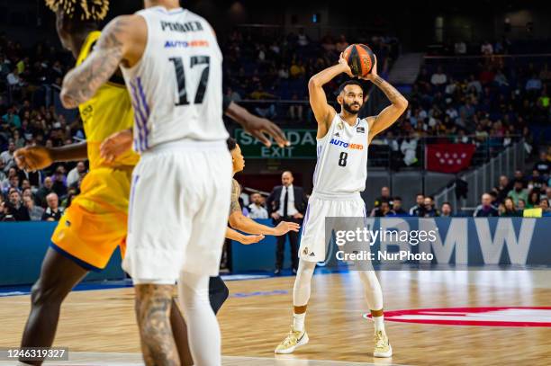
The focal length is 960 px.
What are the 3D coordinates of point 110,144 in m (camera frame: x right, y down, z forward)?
(-0.84, -0.20, 4.88)

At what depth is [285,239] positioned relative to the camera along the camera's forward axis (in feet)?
67.2

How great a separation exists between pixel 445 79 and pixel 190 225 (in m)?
29.2

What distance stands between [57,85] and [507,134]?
1288 centimetres

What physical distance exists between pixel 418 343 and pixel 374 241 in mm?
11889

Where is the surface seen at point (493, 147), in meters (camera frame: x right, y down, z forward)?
(6.12, -1.01, 27.00)

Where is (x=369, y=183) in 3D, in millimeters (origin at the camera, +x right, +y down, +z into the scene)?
(2672, 26, 27344)

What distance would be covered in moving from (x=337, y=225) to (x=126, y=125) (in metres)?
3.69

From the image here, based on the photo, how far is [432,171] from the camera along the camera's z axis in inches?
1054

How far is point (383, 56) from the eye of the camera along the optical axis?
112 ft

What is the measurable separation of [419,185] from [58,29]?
71.9 ft

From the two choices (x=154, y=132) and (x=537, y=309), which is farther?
(x=537, y=309)

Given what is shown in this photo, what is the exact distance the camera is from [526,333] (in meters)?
9.70

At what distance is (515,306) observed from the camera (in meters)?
12.7

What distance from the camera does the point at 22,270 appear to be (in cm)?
1659

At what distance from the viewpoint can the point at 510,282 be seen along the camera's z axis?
650 inches

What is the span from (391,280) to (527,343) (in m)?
8.26

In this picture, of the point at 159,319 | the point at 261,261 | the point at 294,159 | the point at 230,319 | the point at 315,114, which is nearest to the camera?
the point at 159,319

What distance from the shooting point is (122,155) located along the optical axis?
17.0 ft

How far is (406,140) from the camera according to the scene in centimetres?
2695

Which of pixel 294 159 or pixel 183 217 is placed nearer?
pixel 183 217

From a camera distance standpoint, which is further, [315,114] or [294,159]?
[294,159]

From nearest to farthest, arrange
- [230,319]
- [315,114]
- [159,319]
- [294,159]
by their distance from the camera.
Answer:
[159,319], [315,114], [230,319], [294,159]
